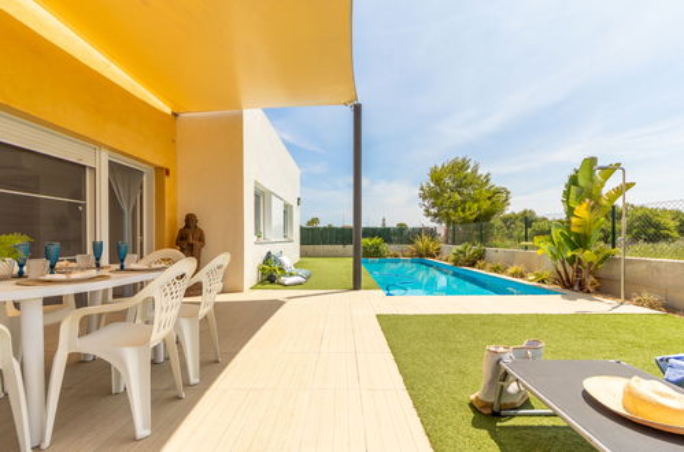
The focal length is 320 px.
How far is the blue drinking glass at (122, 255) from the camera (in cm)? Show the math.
Endpoints: (122, 240), (122, 270)
Real size ≈ 26.8 cm
Size in pixels = 270 − 240 = 30 px
Distance = focal length × real size ÷ size in pixels = 320 × 26.8 ÷ 30 = 285.9 cm
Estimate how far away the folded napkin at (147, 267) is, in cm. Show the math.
Endpoints: (126, 267), (167, 267)
Real size ≈ 37.1 cm
Size in pixels = 167 − 126 = 41 px
Distance = focal length × real size ÷ size in pixels = 320 × 37.1 ÷ 41 = 289.6 cm
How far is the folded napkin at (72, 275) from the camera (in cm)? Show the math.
Endpoints: (40, 279), (98, 273)
Real size ≈ 40.8 cm
Size in pixels = √((98 − 40)² + (279 − 273)²) = 58 px
Distance = focal length × real size ÷ size in pixels = 320 × 40.8 ÷ 58 = 225.1 cm
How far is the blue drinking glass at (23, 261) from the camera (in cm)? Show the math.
Endpoints: (22, 241), (22, 276)
Real size ≈ 24.7 cm
Size in pixels = 276 − 241 = 35 px
Distance = focal length × real size ÷ size in pixels = 320 × 24.7 ÷ 35 = 225.8 cm
